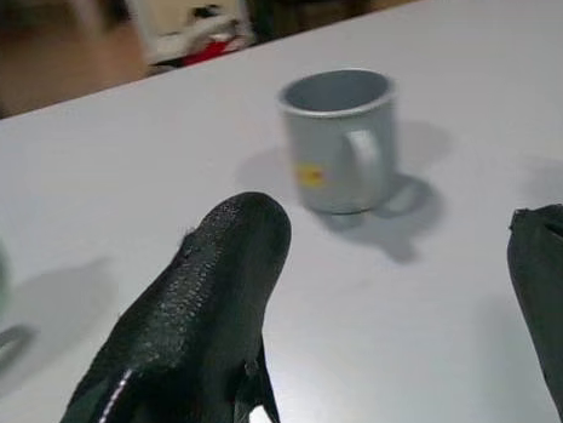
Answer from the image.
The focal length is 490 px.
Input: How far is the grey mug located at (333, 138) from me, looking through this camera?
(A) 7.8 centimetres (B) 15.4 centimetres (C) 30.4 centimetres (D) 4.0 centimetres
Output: (C)
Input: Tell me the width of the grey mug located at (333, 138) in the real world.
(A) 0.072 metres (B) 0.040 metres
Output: (A)
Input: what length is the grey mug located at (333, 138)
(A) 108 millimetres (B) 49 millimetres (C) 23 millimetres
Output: (A)
